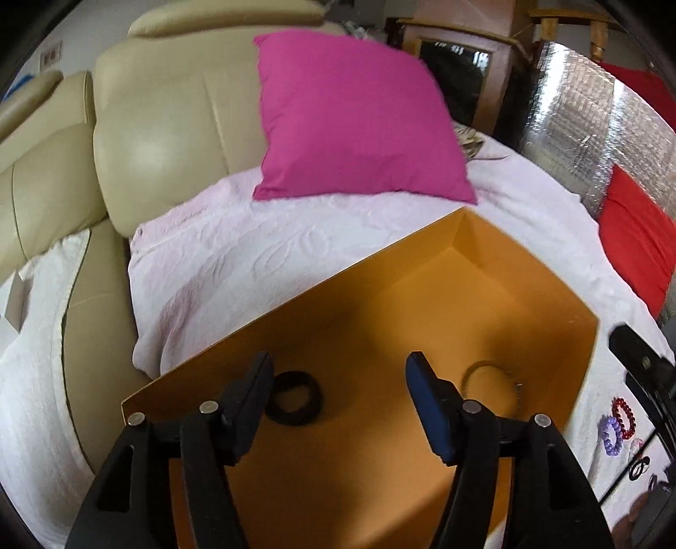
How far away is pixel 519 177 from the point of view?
43.7 centimetres

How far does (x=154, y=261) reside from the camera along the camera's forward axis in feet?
0.970

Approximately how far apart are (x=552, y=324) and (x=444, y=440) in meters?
0.244

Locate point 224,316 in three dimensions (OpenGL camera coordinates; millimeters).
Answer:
(-108, -26, -231)

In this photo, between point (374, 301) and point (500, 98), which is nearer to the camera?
point (374, 301)

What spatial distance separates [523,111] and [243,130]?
96.6 centimetres

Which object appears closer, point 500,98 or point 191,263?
point 191,263

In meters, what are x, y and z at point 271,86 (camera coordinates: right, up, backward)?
(-0.101, 0.312, -0.298)

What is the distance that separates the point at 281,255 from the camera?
0.279 meters

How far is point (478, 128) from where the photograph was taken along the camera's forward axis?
2.140 ft

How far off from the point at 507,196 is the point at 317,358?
522mm

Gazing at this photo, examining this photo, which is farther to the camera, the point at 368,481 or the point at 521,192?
the point at 521,192

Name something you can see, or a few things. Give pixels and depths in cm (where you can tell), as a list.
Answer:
- open orange box (507, 295): 24.5 cm
- purple bead bracelet (610, 437)
- magenta cushion (355, 126): 31.3 cm
- red bead bracelet (625, 417)
- thin metal bangle (492, 380)
- cream leather sofa (160, 139): 29.6 cm

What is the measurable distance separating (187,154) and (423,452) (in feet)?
1.579

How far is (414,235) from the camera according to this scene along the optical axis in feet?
0.708

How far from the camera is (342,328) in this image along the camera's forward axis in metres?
0.219

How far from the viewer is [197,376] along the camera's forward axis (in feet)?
0.492

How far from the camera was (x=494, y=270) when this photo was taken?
0.251 m
